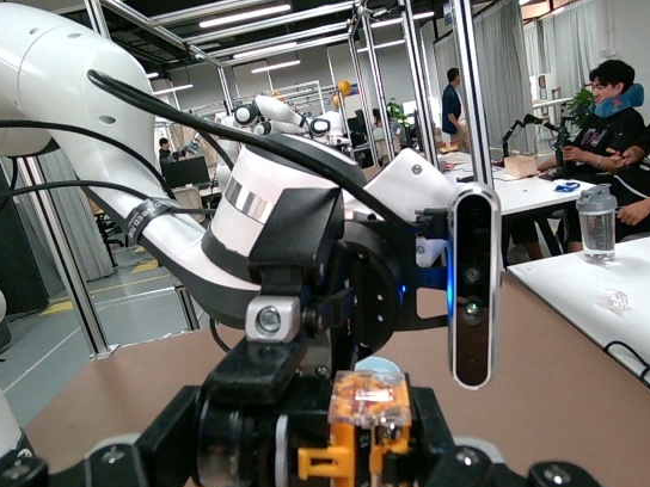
Query: 5 centimetres — is the switch near (x=362, y=429) closer than that to the camera? Answer in JSON.
Result: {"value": false}
Query: Please identify which of the spot at (x=151, y=109) and the spot at (x=397, y=425) is nearest the camera. Answer in JSON.
Result: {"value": "spot at (x=397, y=425)"}
Query: Can you estimate how far the spot at (x=397, y=425) is from the spot at (x=151, y=109) in cm? Answer in JSON.
Result: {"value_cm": 22.7}
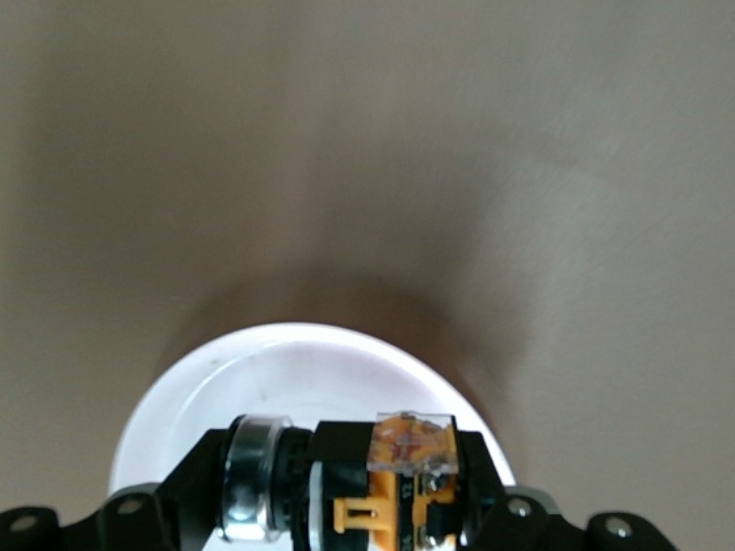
Query: 40 centimetres — is the spot at (x=676, y=113) closer than that to the camera? Answer in JSON.
Result: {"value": true}
Query: Please identify which of the spot at (x=583, y=354) and the orange switch near (x=378, y=489) is nearest the camera. Answer in JSON.
Result: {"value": "orange switch near (x=378, y=489)"}
Query: Can you estimate how far the orange switch near (x=378, y=489) is from the spot at (x=420, y=265) in cm? Answer in JSON.
Result: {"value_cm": 11.0}
